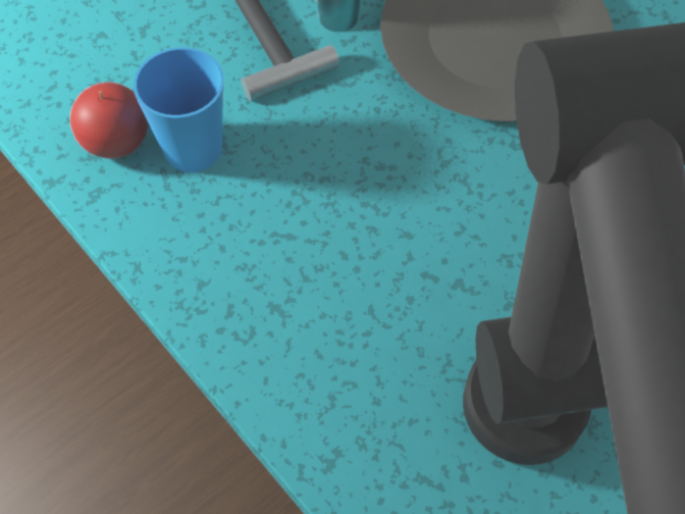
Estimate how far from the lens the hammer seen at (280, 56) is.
1.100 m.
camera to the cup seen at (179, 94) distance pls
1.038 m.
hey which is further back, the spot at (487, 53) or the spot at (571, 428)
The spot at (487, 53).
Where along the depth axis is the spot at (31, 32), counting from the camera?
1.149 m.
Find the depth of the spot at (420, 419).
0.916 m.
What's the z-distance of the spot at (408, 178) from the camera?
1.050 m.
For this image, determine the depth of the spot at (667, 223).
0.543 m.
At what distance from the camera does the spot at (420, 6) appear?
1.159 m.
